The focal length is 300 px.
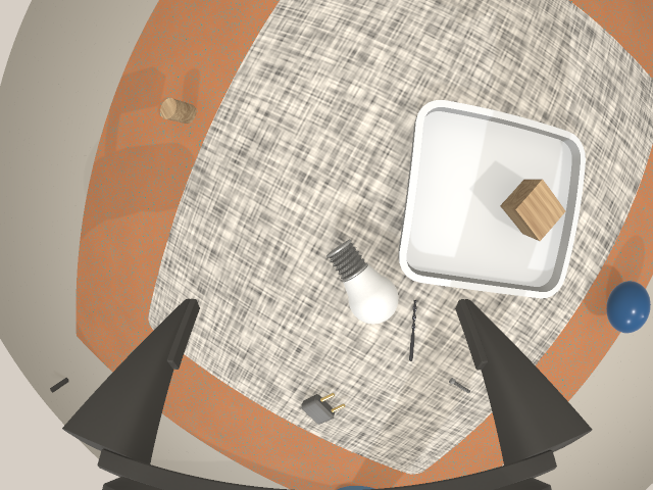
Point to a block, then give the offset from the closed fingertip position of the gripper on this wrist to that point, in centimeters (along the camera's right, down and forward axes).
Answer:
(533, 208), offset (16.1, -4.9, 9.4)

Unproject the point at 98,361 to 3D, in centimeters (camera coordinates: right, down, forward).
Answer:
(-187.2, 95.9, 182.9)

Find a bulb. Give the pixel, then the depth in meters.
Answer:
(364, 285), 0.235 meters

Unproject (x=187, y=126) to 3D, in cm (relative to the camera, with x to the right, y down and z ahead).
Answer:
(-14.8, -12.6, 27.7)

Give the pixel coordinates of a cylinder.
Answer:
(178, 110)

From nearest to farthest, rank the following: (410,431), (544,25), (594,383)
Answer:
(544,25)
(410,431)
(594,383)

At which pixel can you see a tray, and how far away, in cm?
(473, 194), 23.4 cm

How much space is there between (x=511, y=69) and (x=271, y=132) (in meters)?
0.23

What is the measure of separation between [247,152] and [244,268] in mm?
115

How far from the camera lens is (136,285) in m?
0.34

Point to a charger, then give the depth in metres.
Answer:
(319,408), 0.296 metres

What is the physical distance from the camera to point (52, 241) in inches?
66.33

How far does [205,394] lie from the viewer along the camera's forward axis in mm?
350

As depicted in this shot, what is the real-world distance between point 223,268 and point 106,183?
8.35 inches

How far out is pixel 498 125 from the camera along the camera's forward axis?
0.22 meters

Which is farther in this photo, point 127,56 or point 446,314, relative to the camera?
point 127,56

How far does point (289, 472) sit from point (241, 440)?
0.289 feet

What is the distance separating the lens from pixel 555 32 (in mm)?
181

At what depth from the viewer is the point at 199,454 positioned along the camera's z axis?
5.881ft

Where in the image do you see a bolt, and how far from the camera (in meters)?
[460,386], 0.270 meters

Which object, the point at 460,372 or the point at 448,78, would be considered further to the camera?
the point at 460,372

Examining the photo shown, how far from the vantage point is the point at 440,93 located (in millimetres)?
225

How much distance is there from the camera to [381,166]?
24.9 centimetres
